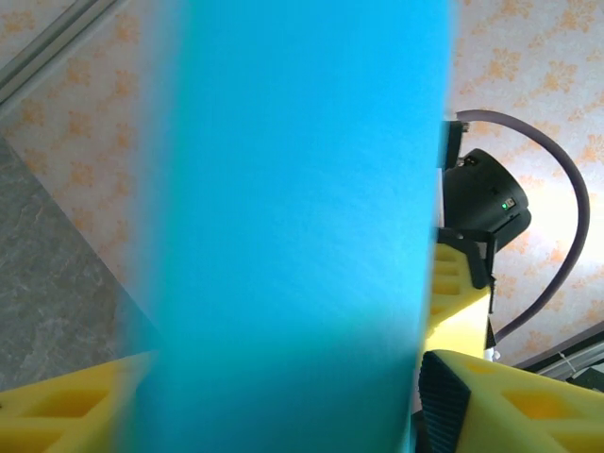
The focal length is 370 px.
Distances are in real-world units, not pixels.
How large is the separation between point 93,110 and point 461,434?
31.50 inches

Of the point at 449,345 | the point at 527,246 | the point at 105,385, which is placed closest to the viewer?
the point at 105,385

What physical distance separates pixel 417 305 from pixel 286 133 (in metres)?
0.05

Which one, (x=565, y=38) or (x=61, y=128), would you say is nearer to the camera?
(x=565, y=38)

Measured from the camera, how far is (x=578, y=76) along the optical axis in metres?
0.61

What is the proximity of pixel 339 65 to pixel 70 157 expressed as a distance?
2.620ft

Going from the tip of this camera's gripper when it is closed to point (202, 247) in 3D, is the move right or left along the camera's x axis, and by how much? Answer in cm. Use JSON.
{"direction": "left", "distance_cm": 1.9}

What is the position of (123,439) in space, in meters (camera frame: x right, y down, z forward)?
(-0.030, 0.036, 0.063)

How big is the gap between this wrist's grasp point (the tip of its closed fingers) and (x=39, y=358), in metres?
0.54

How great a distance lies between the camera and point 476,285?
14.4 centimetres

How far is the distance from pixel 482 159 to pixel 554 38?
52.1cm

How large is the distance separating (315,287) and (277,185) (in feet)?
0.07

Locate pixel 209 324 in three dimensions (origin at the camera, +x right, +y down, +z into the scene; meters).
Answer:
(-0.017, 0.019, 0.073)

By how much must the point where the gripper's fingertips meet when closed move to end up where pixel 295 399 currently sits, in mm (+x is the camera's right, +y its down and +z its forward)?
(-2, 1, -18)

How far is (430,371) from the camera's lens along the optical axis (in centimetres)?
8.5

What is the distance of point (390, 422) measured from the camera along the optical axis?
80 mm

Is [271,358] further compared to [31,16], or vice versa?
[31,16]

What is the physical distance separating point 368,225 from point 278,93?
3.2 cm

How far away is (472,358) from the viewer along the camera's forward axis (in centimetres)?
8.3

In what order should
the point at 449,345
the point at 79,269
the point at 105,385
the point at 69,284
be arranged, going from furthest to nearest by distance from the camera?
the point at 79,269, the point at 69,284, the point at 449,345, the point at 105,385

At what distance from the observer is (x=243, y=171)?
0.239 feet

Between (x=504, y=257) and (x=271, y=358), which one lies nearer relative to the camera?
(x=271, y=358)

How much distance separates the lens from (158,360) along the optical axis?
0.07 metres

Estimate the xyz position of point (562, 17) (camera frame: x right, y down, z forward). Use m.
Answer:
(0.425, -0.338, 0.593)

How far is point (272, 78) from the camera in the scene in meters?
0.07

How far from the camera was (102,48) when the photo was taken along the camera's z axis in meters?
0.67

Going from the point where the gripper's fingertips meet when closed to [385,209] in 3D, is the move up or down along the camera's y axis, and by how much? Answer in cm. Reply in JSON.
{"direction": "up", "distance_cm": 3.8}
